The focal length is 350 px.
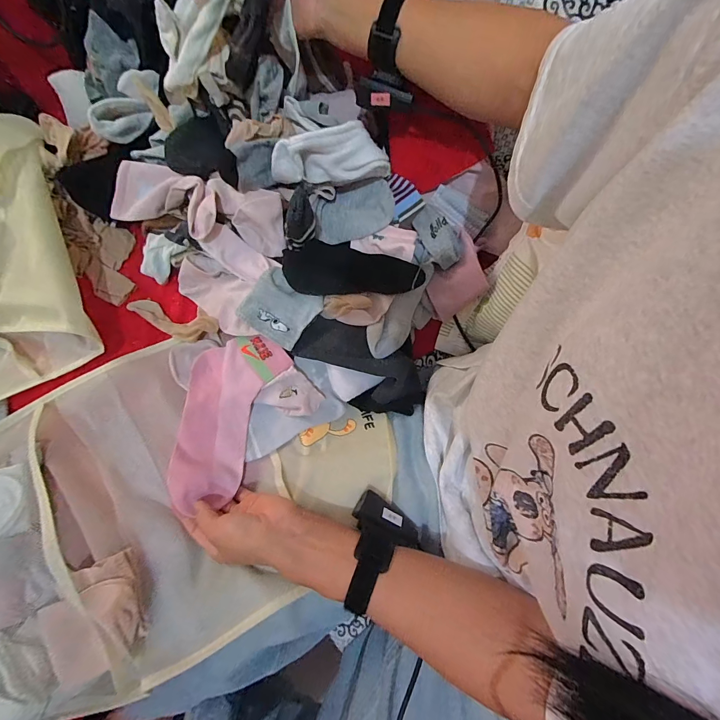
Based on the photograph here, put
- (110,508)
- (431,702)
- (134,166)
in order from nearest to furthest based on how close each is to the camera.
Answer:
(431,702) < (110,508) < (134,166)

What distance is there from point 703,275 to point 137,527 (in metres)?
0.529

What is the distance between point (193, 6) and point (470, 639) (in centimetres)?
68.8

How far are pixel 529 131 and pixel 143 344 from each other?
508 millimetres

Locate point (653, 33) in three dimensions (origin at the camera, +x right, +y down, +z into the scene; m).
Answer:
(0.165, -0.183, 0.199)

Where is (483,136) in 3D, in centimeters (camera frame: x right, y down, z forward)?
(15.8, -28.7, 45.5)

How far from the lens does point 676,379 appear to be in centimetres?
16.8

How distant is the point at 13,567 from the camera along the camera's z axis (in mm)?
377

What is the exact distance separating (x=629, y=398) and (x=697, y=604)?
0.090m

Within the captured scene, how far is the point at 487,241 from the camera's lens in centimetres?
54.6

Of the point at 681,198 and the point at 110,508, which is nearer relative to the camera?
the point at 681,198

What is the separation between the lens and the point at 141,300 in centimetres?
50.0

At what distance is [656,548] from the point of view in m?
0.166

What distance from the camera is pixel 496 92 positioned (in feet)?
1.167

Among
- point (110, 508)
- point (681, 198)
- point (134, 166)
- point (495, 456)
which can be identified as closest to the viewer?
point (681, 198)

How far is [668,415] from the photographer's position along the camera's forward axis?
17.2cm

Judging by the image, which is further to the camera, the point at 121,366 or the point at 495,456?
the point at 121,366

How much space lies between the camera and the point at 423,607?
12.02 inches

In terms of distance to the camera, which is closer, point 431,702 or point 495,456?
point 495,456

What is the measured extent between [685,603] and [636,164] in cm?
21.5

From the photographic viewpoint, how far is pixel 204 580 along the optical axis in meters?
0.376

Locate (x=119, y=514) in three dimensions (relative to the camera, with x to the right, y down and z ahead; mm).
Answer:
(-278, 179, 410)

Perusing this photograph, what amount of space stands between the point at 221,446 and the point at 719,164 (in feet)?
1.583
